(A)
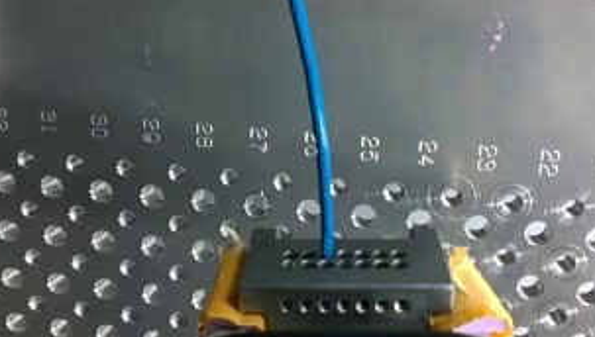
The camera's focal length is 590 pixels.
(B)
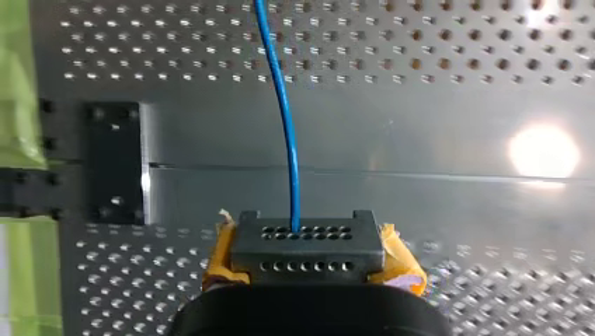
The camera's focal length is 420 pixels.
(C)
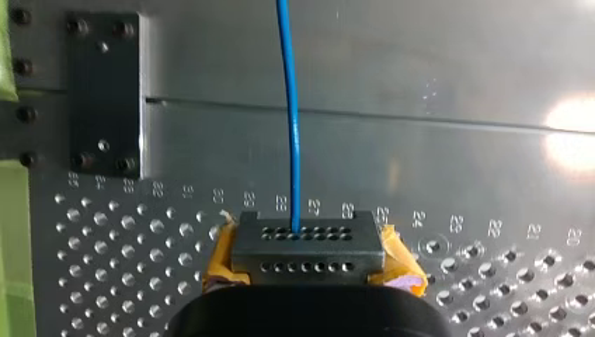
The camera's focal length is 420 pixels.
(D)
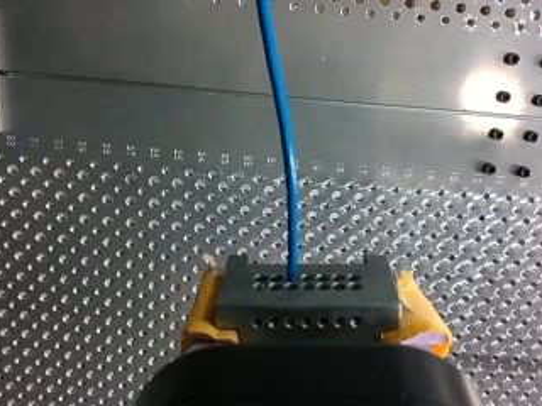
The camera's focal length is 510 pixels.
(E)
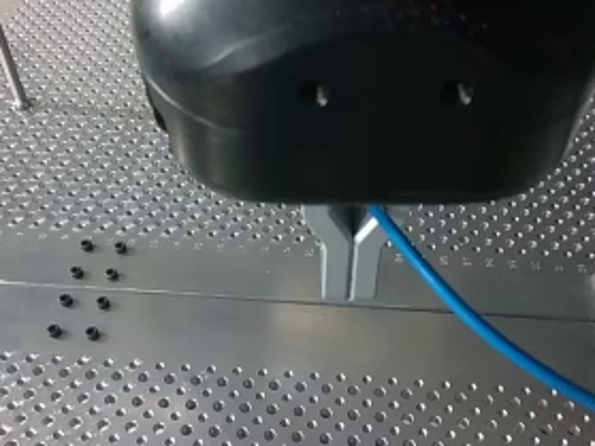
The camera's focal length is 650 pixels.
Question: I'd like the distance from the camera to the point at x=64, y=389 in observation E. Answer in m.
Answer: approx. 0.481 metres

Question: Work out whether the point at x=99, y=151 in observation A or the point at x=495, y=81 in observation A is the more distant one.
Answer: the point at x=99, y=151 in observation A

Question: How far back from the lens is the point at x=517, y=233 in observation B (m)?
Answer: approx. 0.311 metres

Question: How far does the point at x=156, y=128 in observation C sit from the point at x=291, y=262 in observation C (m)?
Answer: approx. 0.180 metres

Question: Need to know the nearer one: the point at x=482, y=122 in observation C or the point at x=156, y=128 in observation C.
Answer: the point at x=482, y=122 in observation C

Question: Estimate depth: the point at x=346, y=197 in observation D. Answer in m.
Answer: approx. 0.447 metres

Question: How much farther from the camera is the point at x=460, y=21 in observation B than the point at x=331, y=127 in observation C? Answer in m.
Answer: 0.058 metres

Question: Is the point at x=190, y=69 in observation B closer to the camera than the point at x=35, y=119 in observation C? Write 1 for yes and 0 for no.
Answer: 0

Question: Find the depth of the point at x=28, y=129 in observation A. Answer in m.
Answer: approx. 0.230 metres

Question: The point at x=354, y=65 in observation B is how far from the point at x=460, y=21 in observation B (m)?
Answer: approx. 0.079 metres

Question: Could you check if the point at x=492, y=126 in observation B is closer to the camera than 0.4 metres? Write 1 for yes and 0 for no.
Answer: 1

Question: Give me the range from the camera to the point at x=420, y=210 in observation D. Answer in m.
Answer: approx. 0.447 metres

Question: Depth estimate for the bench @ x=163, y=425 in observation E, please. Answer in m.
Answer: approx. 0.465 metres

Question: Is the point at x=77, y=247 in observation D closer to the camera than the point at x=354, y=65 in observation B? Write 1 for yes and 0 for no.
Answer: 0

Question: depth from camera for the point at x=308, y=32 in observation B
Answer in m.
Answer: approx. 0.312 metres

